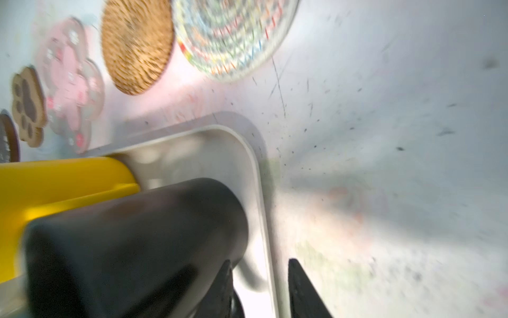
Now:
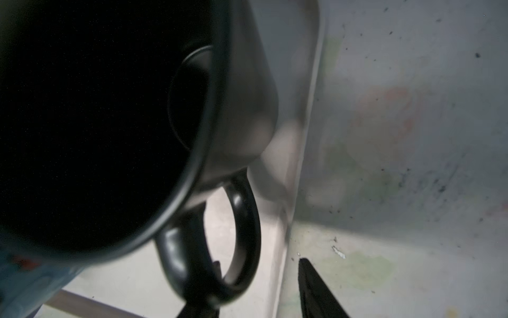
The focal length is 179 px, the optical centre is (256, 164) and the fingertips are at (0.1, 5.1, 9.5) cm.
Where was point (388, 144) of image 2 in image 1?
[346, 237]
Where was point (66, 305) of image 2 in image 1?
out of view
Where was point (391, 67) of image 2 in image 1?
[326, 172]
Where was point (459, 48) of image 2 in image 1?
[380, 146]
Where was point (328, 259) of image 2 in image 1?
out of view
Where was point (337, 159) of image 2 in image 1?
[306, 254]
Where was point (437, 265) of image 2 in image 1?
out of view
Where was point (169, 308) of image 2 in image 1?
out of view
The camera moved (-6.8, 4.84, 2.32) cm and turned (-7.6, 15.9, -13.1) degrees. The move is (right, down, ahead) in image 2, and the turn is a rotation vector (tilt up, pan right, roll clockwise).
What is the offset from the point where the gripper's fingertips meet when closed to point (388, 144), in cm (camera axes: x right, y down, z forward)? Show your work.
Same point in image 1: (346, 237)
Lens distortion: small
With the camera's turn undone = (346, 237) rotated by (7.6, -15.9, 13.1) degrees = (274, 217)
Parallax in x = 274 − 388 = -114 px
Pixels from centre = 274 − 256 = 18 px
Depth = (focal length × move right − pixels from centre × move ahead) ÷ parallax = (179 × (-6.8) − 18 × 2.32) ÷ (-114) = (-1217.2 − 41.76) ÷ (-114) = -1258.96 ÷ (-114) = 11.0 cm
Right of the camera = (x − centre x) × depth ÷ focal length = (388 − 256) × 11.0 ÷ 179 = 8.1 cm
Down from the camera = (y − centre y) × depth ÷ focal length = (144 − 164) × 11.0 ÷ 179 = -1.2 cm
From the fingertips = (right, down, depth) − fingertips = (8.1, -1.2, 11.0) − (0.1, 5.1, 9.5) = (8.0, -6.3, 1.5) cm
Between the fingers? no
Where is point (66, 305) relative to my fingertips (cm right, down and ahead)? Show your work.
Same point in image 1: out of view, so can't triangulate
Estimated depth ≈ 18.5 cm
Right of the camera ≈ -19.8 cm
Down from the camera ≈ 13.6 cm
From the fingertips = (right, down, depth) − fingertips = (-19.8, 13.6, 18.5) − (0.1, 5.1, 9.5) = (-19.9, 8.5, 9.0) cm
Between the fingers? no
